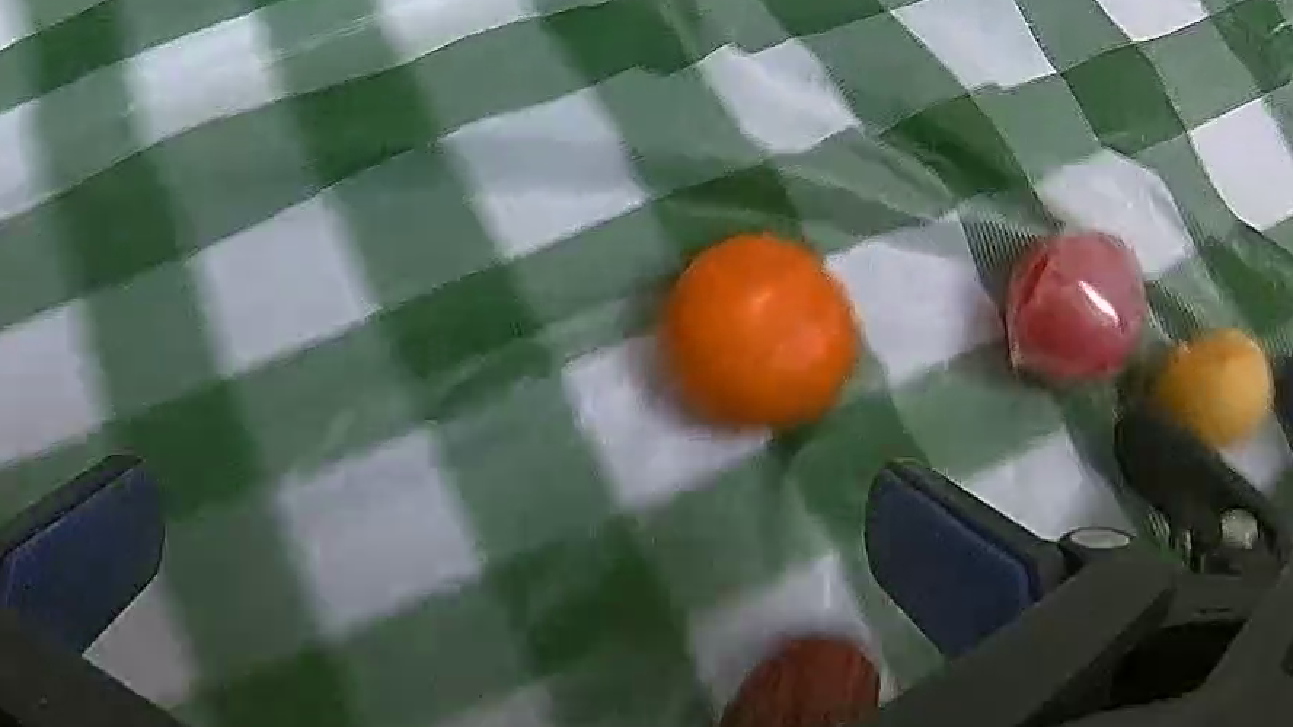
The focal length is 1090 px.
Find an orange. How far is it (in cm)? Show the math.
Position in the image: (757, 327)
Opposite edges: (657, 332), (859, 332)
Size in the image = 859 - 657 = 202 px
Actual size ≈ 3.8 cm
Distance = focal length * actual size / size in the image = 1090 * 3.8 / 202 = 20.5 cm
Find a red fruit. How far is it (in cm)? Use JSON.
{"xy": [1073, 303], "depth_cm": 19.5}
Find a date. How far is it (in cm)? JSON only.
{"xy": [797, 698], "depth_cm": 16.6}
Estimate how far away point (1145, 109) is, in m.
0.23
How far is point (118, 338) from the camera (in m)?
0.21
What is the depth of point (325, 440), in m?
0.20
